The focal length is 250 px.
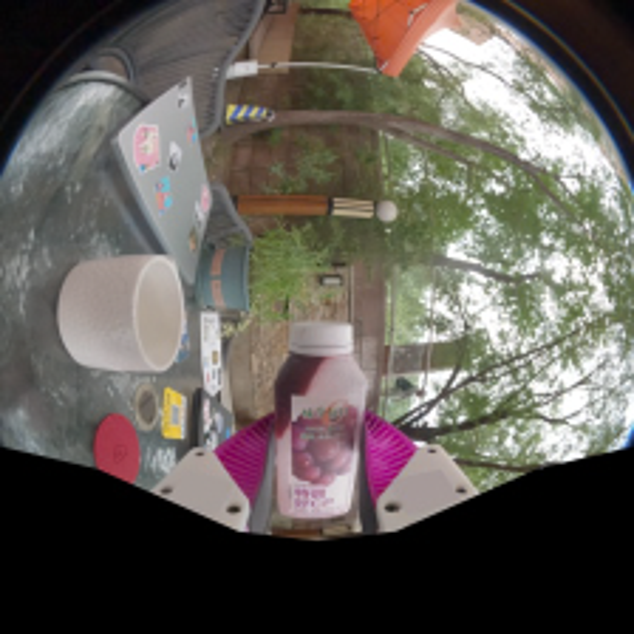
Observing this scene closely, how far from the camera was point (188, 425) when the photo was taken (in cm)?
37.8

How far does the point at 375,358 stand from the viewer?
3.595 meters

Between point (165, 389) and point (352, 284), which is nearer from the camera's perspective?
point (165, 389)

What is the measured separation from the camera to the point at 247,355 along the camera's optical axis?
3.272 meters

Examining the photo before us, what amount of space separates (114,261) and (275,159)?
3559 millimetres

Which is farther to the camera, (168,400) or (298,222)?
(298,222)

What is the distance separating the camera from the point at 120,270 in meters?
0.131

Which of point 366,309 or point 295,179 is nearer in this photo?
point 295,179

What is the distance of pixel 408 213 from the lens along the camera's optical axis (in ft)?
8.733

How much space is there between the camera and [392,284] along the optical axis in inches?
135.25

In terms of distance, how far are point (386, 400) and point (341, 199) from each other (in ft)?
10.138

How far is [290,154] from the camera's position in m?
2.924

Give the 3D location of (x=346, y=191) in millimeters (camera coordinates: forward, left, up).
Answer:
(3012, -378, 1668)

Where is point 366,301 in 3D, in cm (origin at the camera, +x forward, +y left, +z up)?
(343.6, -67.5, 19.7)

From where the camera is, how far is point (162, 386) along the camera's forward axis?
0.309m

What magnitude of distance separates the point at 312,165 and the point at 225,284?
251.9 cm

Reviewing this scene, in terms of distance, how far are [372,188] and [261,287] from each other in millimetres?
3039
